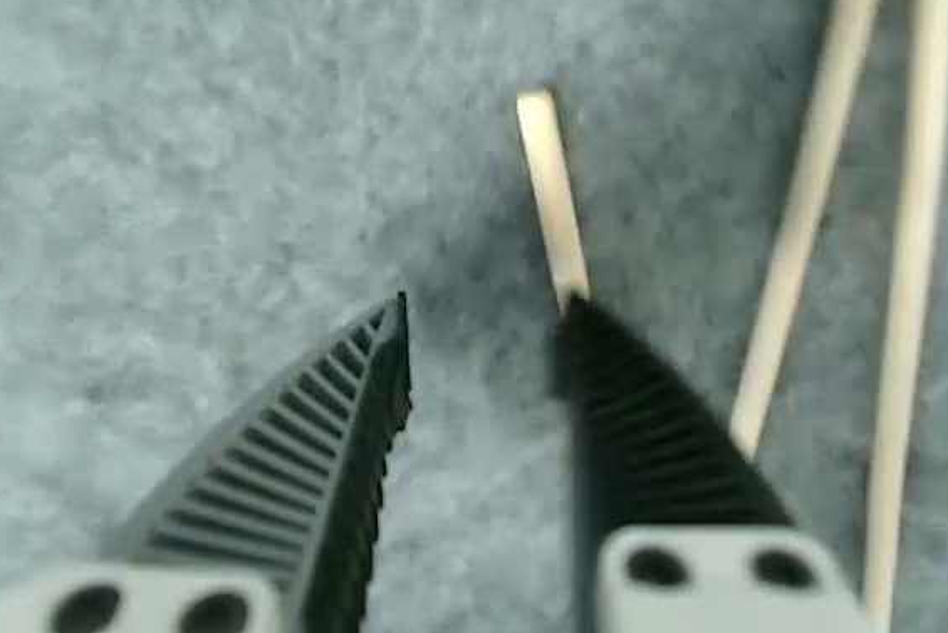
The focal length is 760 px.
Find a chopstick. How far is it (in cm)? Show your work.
Position in the image: (539, 188)
Endpoints: (532, 92), (573, 296)
Size in pixels = √((573 − 532)² + (296 − 92)²) = 208 px
Actual size ≈ 3.5 cm
Depth = focal length × actual size / size in pixels = 760 × 3.5 / 208 = 12.8 cm
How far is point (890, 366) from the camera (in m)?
0.14
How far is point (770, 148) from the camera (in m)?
0.13
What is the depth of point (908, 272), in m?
0.14
